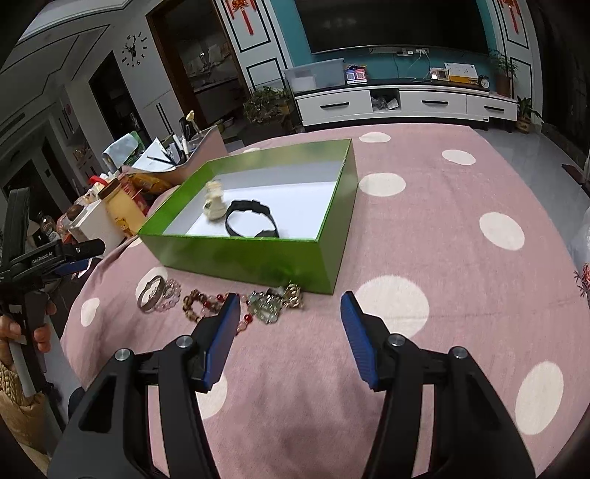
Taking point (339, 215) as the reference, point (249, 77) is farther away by 154.9 cm.
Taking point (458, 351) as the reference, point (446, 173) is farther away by 23.5 cm.
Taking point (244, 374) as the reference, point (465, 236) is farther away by 3.3 cm.
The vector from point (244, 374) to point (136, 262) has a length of 32.3 cm.
